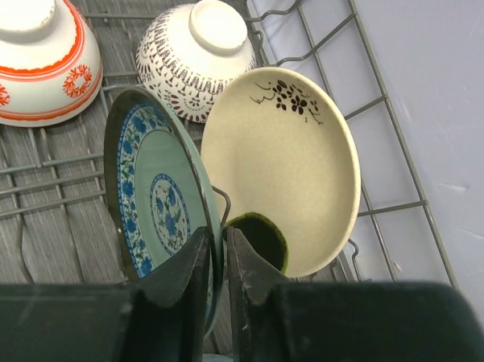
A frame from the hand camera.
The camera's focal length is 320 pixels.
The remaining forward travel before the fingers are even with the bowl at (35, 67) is 10.8 centimetres.
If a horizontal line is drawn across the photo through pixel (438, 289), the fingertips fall above it.
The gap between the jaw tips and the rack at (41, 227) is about 15.2 centimetres.
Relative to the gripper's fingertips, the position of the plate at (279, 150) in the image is higher.
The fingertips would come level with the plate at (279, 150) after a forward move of 9.2 centimetres.
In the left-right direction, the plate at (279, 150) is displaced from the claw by 4.4 centimetres to the right.
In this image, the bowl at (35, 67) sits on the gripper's left.
